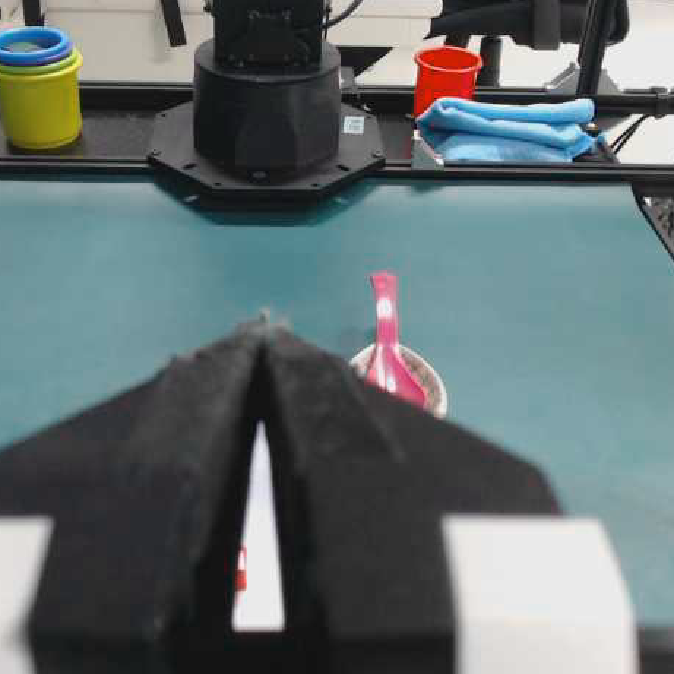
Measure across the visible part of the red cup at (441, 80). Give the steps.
Physical span ≈ 4.5 cm
Edge pixels: (413, 80), (475, 82)
Apparent span = sqrt((475 - 413)^2 + (82 - 80)^2) = 62 px
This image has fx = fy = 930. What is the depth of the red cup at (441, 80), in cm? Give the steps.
Distance from the camera = focal length * physical span / apparent span = 930 * 4.5 / 62 = 67.5 cm
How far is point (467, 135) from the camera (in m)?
0.645
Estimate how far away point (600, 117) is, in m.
0.712
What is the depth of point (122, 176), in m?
0.642
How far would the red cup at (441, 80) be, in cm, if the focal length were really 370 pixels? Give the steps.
Distance from the camera = focal length * physical span / apparent span = 370 * 4.5 / 62 = 26.9 cm
